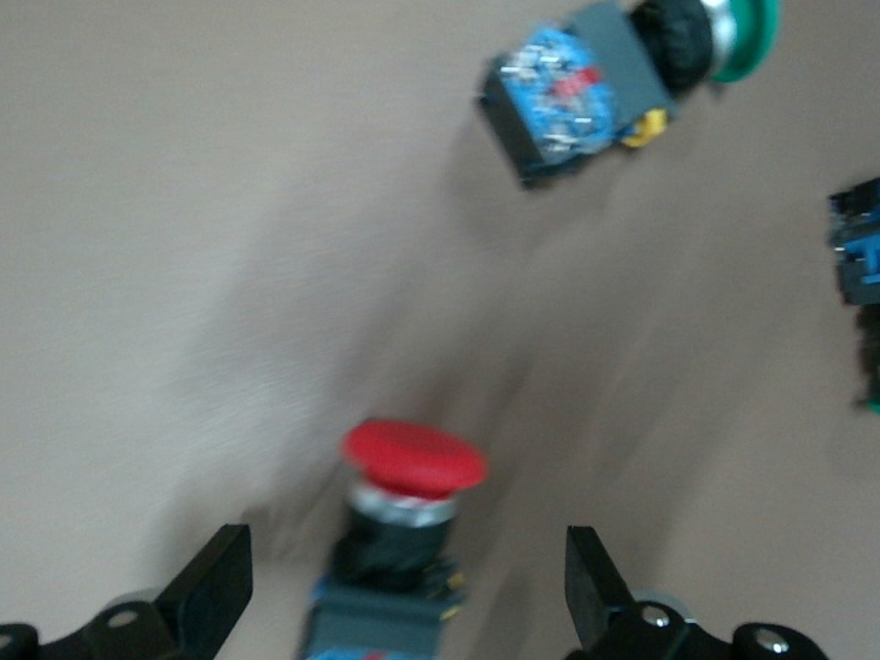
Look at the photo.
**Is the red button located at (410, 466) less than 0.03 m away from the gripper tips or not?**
no

